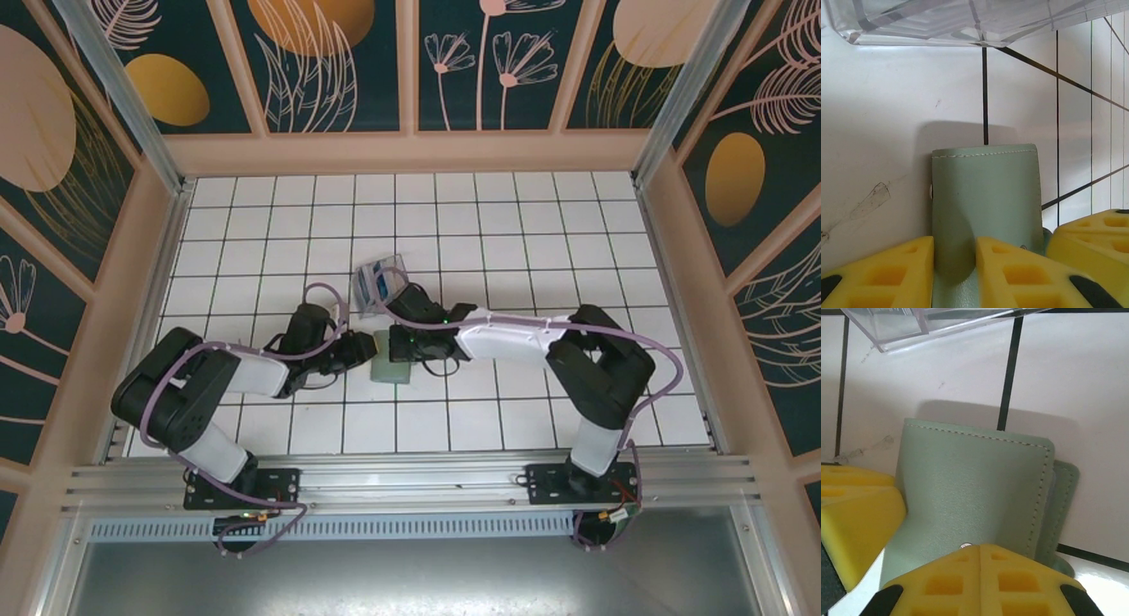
Input: right shift needed to reach the card holder at pixel (984, 192)? Reply YES or NO.
Output: YES.
